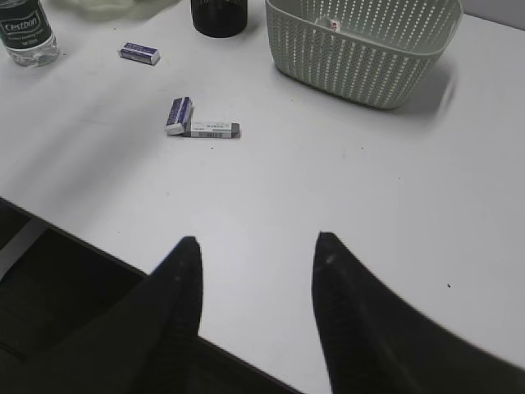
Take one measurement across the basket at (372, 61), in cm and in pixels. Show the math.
Physical size ≈ 18.8 cm
Edges: (272, 54), (440, 54)
Size in the image = 440 - 272 = 168 px
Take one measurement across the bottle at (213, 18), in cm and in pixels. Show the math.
Physical size ≈ 7.3 cm
Edges: (193, 18), (247, 18)
Size in the image = 247 - 193 = 54 px
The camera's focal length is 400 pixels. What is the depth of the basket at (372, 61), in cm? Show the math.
Depth = focal length × physical size / size in the image = 400 × 18.8 / 168 = 44.8 cm
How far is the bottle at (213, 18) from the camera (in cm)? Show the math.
Depth = focal length × physical size / size in the image = 400 × 7.3 / 54 = 54.1 cm
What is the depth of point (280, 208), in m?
0.392
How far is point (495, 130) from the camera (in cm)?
46.2
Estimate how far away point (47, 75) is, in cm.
49.1
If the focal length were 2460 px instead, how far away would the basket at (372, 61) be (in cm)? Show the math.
Depth = focal length × physical size / size in the image = 2460 × 18.8 / 168 = 275.3 cm
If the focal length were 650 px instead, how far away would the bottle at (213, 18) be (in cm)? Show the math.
Depth = focal length × physical size / size in the image = 650 × 7.3 / 54 = 87.9 cm
